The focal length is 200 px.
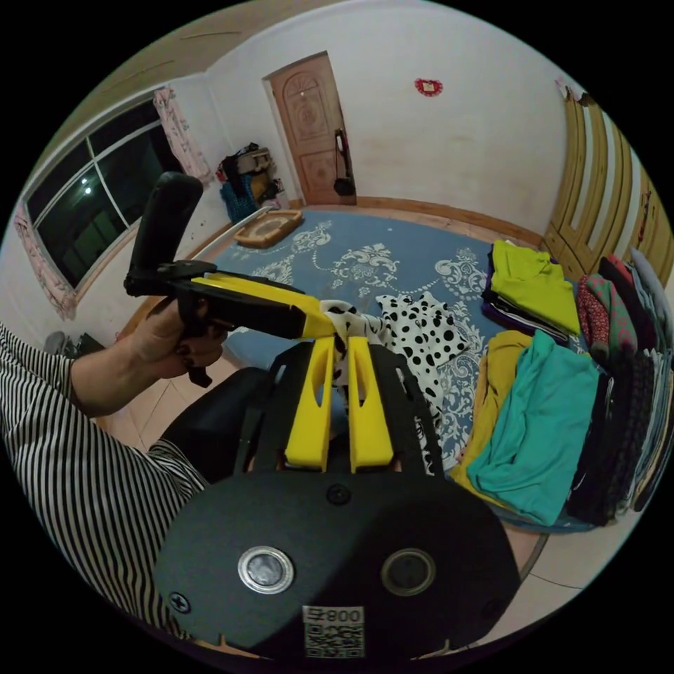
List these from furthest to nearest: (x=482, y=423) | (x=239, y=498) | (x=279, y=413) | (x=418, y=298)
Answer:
(x=418, y=298), (x=482, y=423), (x=279, y=413), (x=239, y=498)

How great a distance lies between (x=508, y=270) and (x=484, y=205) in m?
1.980

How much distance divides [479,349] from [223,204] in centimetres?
399.5

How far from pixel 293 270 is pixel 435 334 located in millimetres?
640

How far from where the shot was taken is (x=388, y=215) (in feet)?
6.801

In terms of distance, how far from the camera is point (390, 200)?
2.090m

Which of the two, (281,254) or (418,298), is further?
(281,254)

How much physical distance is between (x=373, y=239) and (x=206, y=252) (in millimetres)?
1001

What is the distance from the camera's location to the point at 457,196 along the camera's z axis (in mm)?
1613

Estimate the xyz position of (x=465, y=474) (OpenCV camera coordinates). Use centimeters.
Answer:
(22.2, 22.9, 25.6)

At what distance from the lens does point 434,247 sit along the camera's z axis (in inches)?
29.58

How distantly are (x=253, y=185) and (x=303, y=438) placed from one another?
3.562m

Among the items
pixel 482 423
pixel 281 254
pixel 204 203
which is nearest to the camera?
pixel 482 423

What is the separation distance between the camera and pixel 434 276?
2.164ft

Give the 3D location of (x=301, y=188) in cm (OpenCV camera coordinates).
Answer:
(-61.6, -254.7, 260.7)

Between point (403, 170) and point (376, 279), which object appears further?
point (403, 170)

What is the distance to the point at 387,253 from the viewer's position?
776 millimetres

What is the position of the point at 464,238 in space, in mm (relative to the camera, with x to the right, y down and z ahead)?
(608, -512, 761)

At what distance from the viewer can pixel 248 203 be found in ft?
8.079

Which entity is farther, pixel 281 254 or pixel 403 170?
pixel 403 170

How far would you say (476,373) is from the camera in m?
0.445

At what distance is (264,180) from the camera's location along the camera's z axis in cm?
236.6

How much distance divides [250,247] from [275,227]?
201 millimetres
